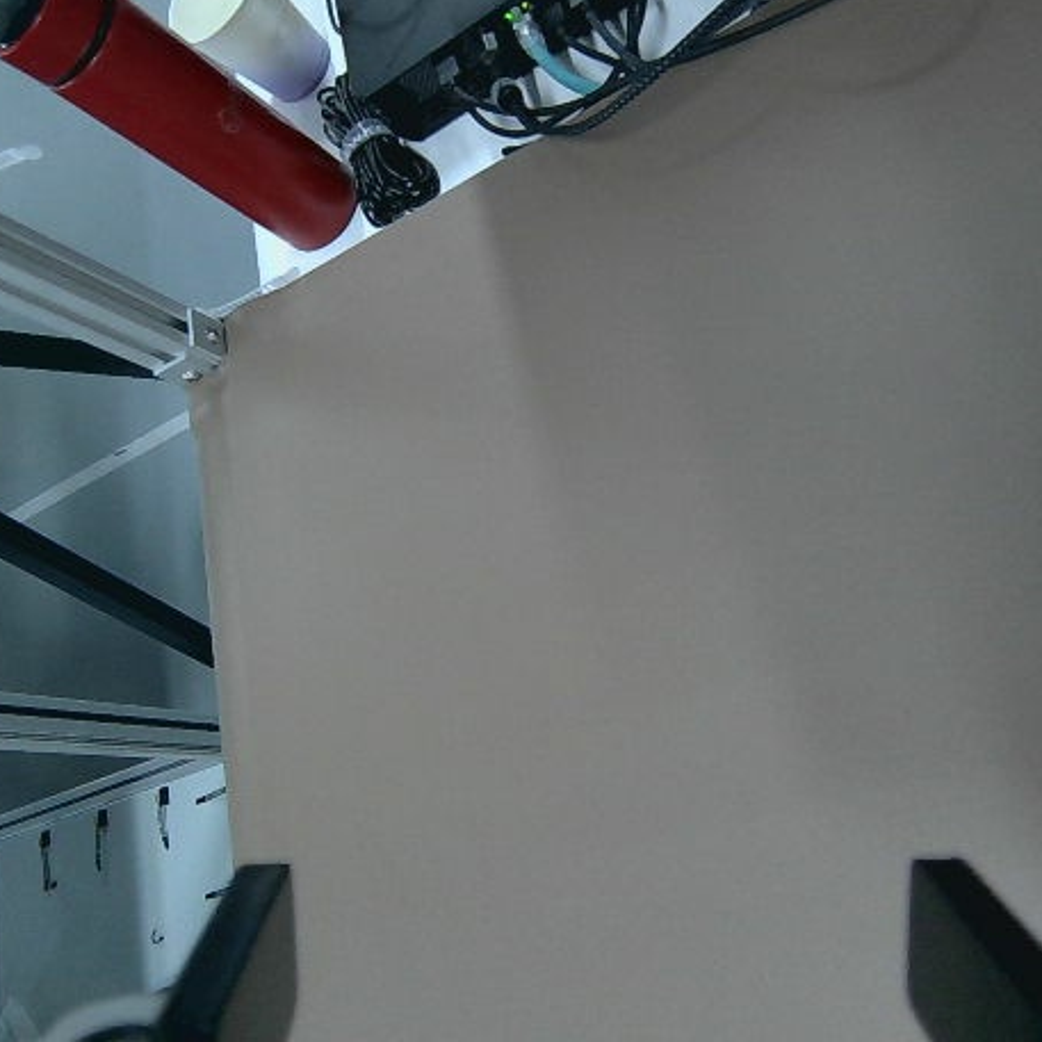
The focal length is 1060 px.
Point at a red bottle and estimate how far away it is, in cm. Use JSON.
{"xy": [60, 21], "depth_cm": 51.9}
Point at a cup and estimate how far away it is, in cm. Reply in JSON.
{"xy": [231, 14], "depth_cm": 66.9}
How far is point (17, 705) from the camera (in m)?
1.11
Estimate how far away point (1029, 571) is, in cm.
37.6
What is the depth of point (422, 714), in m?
0.48
